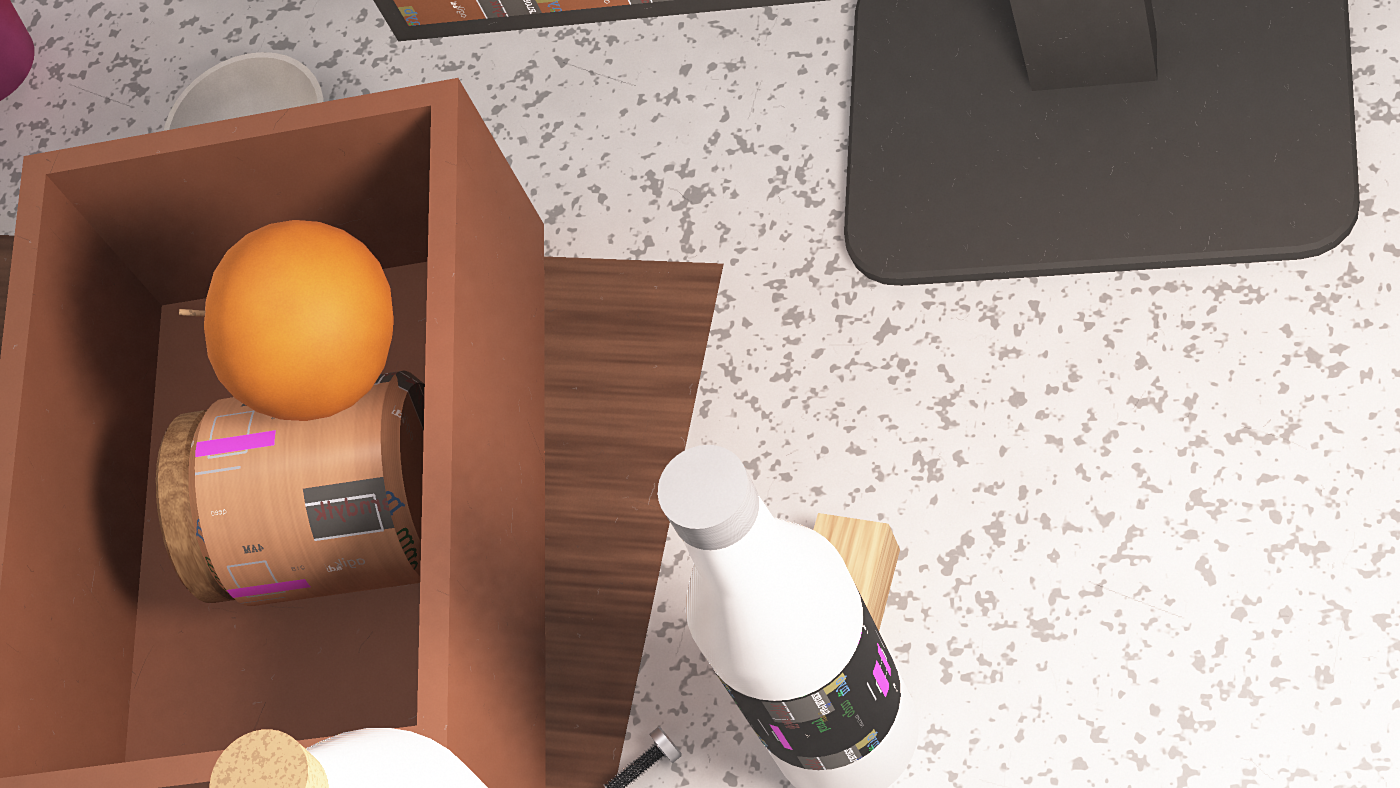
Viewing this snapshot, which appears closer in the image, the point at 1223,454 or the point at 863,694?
the point at 863,694

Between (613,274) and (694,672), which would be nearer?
(694,672)

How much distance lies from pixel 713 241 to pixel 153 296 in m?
0.268

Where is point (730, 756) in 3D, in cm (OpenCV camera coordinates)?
(1.2, 14.6, 102.3)

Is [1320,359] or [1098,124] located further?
[1098,124]

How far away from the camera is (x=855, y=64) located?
3.782 ft

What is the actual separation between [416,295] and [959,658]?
31.5 centimetres

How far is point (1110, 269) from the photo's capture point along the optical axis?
1.078 metres

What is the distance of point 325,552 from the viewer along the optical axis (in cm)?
103.5

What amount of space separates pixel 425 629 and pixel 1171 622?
295 mm

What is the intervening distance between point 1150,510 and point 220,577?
0.383 metres

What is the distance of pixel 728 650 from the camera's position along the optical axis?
880 mm

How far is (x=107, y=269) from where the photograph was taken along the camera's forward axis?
3.755ft

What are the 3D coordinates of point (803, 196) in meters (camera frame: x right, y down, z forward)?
(0.047, -0.089, 1.139)

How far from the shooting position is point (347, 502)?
102.5cm

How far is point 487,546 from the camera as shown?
1.007 m

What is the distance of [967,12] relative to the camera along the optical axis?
115.0 centimetres
